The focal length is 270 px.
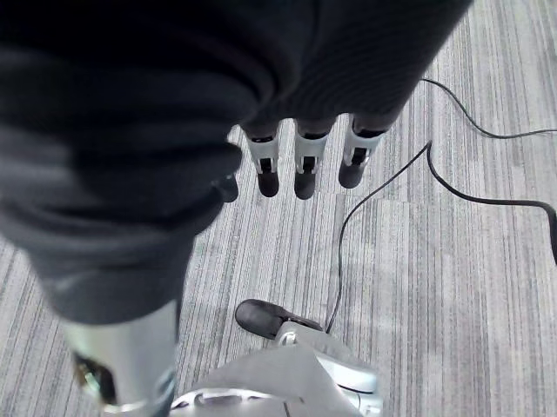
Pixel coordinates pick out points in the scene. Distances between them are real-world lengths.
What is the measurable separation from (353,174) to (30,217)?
17.4 centimetres

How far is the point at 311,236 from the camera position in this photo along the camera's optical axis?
64.7 cm

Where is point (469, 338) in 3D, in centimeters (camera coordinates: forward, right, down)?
(57.9, 42.8, 24.3)

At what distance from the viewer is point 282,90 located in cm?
7.5

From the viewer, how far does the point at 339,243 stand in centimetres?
64.0

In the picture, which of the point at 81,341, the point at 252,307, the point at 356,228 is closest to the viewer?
the point at 81,341

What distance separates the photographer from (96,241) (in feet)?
0.171

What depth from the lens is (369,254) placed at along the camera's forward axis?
2.066 ft

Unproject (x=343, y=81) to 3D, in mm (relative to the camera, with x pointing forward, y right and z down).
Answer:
(79, 22, -41)

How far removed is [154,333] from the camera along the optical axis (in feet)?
0.236

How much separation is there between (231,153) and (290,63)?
26 millimetres

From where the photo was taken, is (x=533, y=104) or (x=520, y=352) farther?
(x=533, y=104)

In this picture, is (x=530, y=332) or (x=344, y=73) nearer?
(x=344, y=73)

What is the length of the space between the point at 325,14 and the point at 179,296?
79mm

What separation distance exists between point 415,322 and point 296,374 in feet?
1.693

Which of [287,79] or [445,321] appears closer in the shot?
[287,79]

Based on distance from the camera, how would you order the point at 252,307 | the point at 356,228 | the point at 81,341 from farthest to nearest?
the point at 356,228 → the point at 252,307 → the point at 81,341

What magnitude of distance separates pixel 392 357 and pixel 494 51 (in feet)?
2.924

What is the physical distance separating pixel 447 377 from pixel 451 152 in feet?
1.705

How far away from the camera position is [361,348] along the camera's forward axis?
1.897 feet

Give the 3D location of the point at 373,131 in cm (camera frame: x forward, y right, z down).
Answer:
(12.8, 5.0, -4.3)

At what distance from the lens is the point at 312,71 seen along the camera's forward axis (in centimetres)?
7.4

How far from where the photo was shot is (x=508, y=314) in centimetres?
58.7
